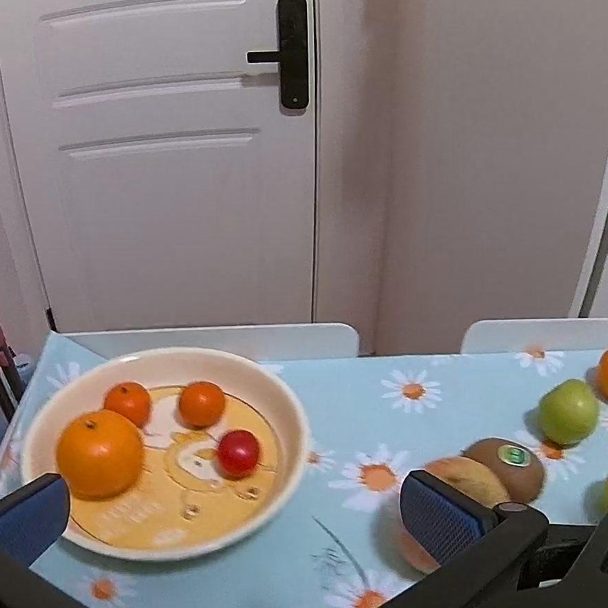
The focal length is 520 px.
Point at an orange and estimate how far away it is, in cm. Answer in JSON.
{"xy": [101, 450], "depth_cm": 32.0}
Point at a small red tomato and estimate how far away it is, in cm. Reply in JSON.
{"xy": [240, 450], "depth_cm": 34.4}
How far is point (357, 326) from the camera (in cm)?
149.8
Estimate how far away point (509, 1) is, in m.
0.502
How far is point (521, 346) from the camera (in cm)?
45.2
